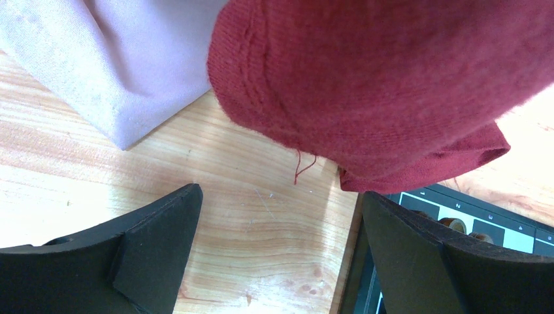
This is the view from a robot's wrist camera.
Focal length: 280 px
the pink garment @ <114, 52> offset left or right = left: 8 cm
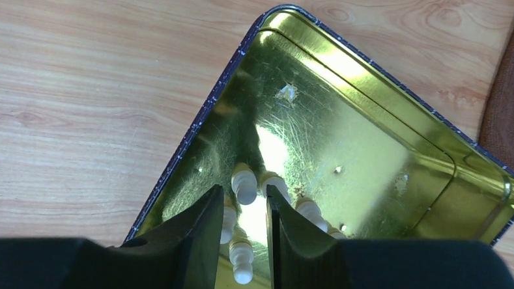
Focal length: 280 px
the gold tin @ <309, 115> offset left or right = right: 4 cm
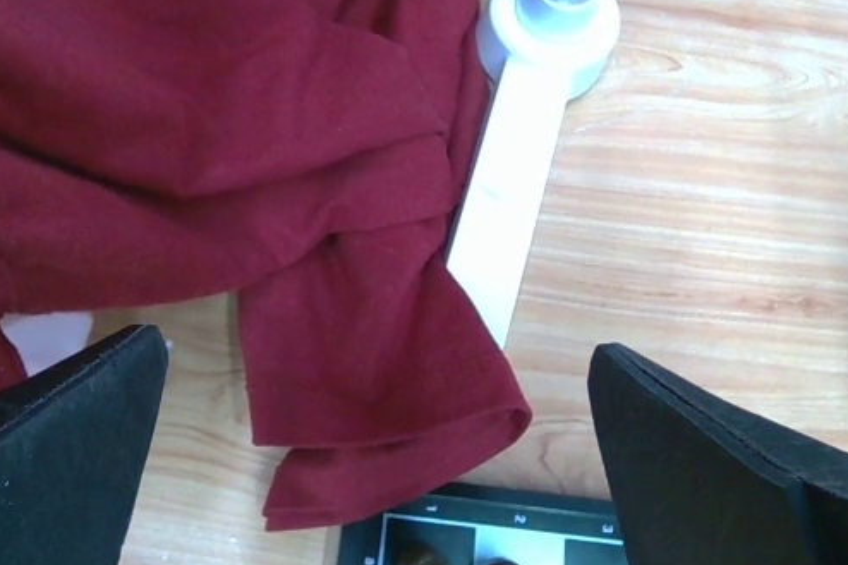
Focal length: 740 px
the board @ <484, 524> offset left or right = right: 4 cm
